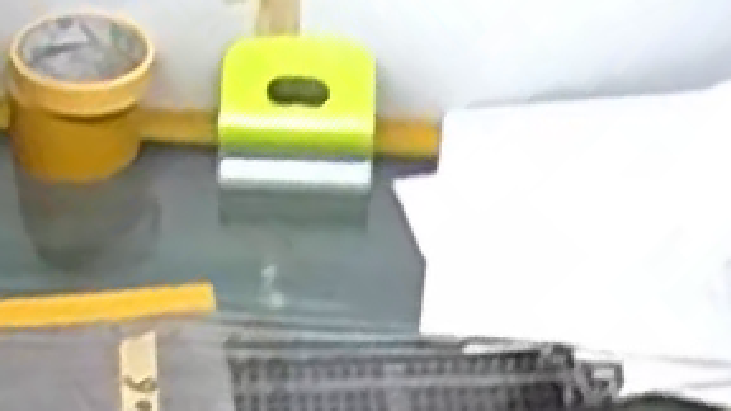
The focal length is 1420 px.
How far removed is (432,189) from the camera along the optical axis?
0.925 metres

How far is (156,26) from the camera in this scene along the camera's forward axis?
1.099 metres

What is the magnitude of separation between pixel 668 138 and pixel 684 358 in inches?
6.98

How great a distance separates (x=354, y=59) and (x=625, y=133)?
18.9cm

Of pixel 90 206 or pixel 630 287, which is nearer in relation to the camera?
pixel 630 287

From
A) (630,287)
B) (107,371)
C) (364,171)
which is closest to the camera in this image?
(107,371)

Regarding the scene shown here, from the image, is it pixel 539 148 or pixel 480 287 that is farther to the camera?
pixel 539 148

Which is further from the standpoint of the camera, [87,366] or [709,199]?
[709,199]

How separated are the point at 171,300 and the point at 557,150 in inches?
10.82

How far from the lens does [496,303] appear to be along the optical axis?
33.21 inches

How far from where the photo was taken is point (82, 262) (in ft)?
3.449

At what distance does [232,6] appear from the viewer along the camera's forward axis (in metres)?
0.940

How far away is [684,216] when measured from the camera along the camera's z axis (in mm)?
896

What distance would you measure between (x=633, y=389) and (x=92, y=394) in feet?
0.972

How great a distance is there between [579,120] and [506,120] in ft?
0.160

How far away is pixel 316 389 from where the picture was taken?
0.774 m

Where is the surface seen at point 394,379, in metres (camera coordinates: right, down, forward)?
(0.016, 0.096, 0.779)

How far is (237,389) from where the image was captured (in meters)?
0.767

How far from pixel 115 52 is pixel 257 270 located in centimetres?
20.0

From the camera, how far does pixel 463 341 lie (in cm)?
80.2

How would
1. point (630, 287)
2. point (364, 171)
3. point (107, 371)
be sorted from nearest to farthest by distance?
1. point (107, 371)
2. point (630, 287)
3. point (364, 171)

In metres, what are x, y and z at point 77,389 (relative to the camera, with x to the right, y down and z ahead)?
(-0.159, 0.101, 0.774)

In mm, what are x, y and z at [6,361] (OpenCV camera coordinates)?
(-203, 88, 792)
